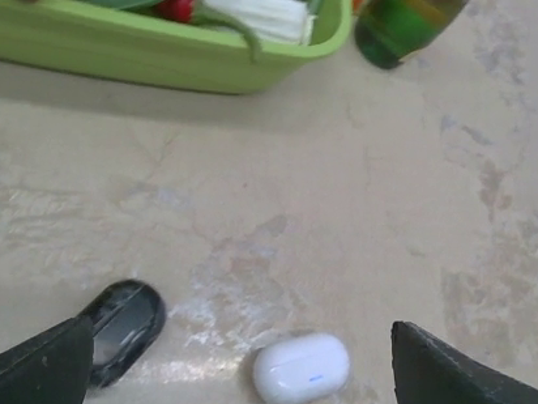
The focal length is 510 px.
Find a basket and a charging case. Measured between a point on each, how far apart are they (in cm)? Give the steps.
Basket: at (102, 51), depth ≈ 30.3 cm
Charging case: at (300, 370), depth ≈ 30.6 cm
Gap in the image plane ≈ 22.5 cm
Depth gap = 30.6 − 30.3 = 0.3 cm
Distance = √(gap in the image plane² + depth gap²) = √(22.5² + 0.3²) = 22.5 cm
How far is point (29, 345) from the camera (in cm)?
11.5
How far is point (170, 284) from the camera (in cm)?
31.4
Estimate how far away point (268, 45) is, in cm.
31.0
